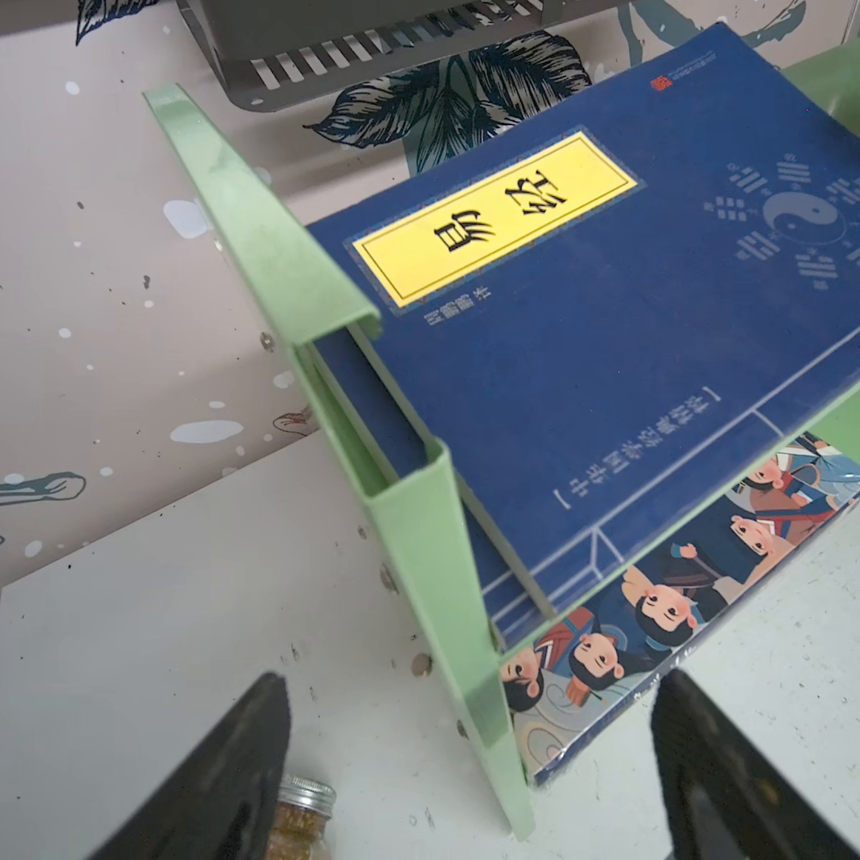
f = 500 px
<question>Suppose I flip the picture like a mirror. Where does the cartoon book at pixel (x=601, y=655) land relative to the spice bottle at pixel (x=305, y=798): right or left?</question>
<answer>left</answer>
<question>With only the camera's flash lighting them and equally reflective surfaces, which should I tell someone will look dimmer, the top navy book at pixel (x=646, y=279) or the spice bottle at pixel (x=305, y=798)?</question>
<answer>the spice bottle</answer>
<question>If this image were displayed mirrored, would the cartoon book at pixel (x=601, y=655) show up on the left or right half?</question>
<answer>left</answer>
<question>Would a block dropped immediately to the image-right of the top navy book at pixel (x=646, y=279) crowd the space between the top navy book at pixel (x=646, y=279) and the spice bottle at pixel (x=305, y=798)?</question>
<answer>no</answer>
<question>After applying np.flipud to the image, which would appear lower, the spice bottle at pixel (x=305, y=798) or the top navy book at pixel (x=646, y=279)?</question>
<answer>the top navy book</answer>
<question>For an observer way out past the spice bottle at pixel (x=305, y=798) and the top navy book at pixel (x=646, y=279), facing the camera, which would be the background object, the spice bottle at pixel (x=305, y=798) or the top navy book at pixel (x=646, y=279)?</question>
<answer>the top navy book</answer>
